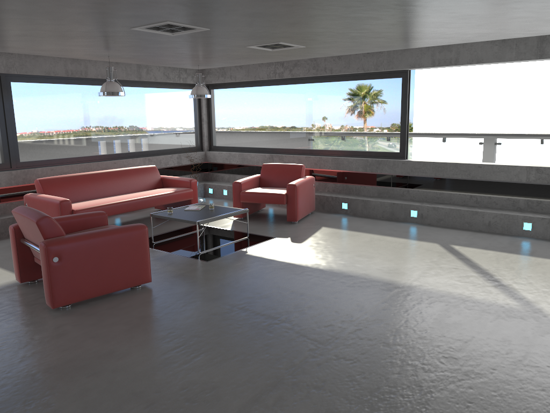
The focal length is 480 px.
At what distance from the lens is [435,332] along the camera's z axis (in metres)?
3.90

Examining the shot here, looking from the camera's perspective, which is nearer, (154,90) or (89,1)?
(89,1)

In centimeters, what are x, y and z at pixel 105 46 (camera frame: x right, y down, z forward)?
(-213, -200, 597)

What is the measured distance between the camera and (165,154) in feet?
33.0

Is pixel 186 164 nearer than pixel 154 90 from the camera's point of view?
No

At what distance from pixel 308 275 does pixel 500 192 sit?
3742 millimetres

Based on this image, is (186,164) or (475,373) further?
(186,164)

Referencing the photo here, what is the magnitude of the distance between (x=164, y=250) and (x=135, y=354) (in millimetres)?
2892

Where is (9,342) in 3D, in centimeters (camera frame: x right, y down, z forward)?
(-214, 110, 384)

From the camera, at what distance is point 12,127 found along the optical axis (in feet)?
24.8

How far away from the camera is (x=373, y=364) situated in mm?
3415

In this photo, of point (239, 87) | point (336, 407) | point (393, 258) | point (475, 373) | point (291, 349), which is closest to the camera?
point (336, 407)

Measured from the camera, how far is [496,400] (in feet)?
9.71

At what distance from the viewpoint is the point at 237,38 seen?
5522 mm

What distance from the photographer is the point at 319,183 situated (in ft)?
30.1

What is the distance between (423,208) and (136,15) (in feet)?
17.3

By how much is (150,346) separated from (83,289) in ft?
3.99

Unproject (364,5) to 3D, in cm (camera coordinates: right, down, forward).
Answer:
(75, -166, 395)

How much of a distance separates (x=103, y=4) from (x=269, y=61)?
4.52 meters

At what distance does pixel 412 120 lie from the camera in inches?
938

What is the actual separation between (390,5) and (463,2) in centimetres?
59

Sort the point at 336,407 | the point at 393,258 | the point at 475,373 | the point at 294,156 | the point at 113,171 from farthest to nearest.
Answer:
the point at 294,156 > the point at 113,171 > the point at 393,258 > the point at 475,373 > the point at 336,407

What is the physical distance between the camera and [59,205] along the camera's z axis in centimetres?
652
